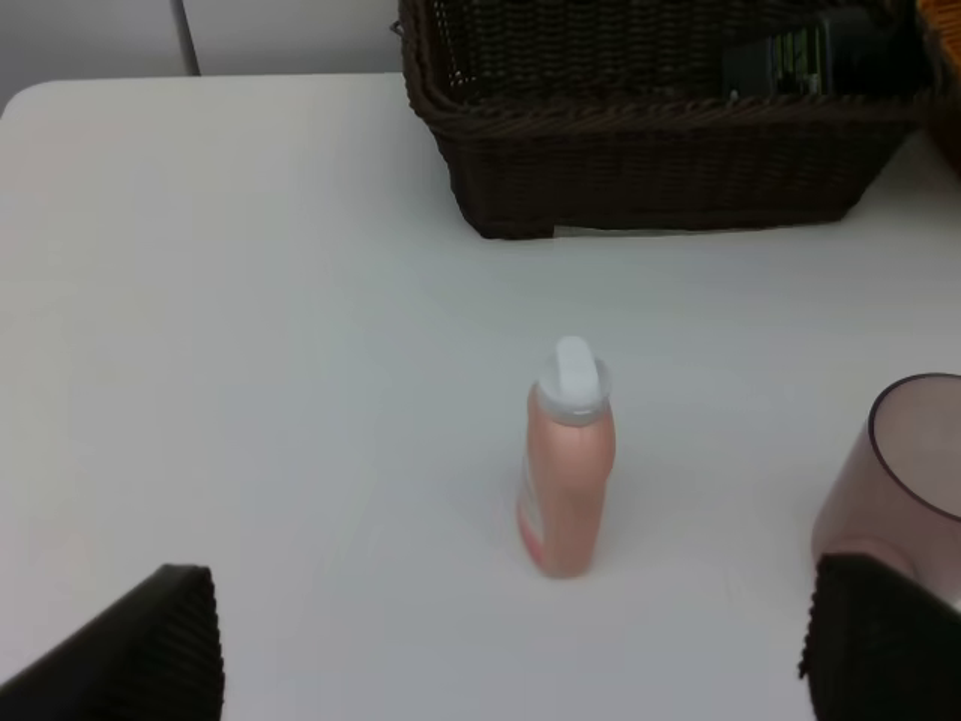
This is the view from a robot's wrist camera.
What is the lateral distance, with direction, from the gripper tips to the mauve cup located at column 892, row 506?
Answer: 145 millimeters right
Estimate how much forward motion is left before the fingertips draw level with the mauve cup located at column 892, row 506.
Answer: about 184 millimeters
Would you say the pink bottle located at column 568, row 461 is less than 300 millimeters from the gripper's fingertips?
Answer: yes
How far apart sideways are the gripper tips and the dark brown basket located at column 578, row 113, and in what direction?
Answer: 43 millimeters right
